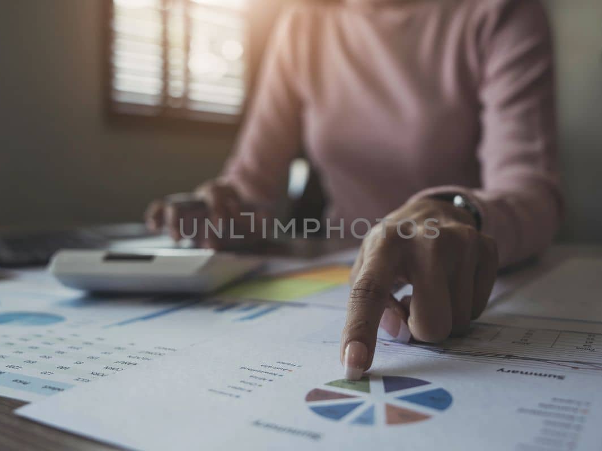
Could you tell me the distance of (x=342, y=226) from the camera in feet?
3.85

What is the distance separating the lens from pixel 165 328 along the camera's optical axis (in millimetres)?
412

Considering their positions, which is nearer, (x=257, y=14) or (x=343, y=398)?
(x=343, y=398)

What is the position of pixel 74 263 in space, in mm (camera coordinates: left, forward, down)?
(200, 527, 34)

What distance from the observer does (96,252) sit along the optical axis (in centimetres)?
55

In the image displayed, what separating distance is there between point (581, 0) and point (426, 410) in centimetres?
299

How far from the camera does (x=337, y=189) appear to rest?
1282 mm

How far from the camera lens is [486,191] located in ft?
2.18

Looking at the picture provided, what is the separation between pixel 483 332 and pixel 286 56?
1023 mm

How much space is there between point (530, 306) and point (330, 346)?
197 millimetres

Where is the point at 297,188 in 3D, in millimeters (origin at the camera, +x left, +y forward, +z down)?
(12, 2176, -136)

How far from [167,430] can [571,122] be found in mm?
2905

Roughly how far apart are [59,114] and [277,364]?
1786mm

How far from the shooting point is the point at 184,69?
2.18 m

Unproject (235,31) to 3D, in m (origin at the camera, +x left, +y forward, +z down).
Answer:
(0.26, 2.33, -0.76)

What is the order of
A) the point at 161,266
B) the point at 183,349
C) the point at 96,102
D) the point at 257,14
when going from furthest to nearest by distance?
the point at 257,14
the point at 96,102
the point at 161,266
the point at 183,349

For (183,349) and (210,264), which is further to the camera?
(210,264)

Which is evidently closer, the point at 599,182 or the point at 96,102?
the point at 96,102

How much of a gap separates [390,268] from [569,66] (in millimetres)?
2785

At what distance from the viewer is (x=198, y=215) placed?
852 mm

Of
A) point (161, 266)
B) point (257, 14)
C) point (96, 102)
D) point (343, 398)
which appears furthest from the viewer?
point (257, 14)

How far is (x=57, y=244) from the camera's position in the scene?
0.86 metres

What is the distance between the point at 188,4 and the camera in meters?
2.15
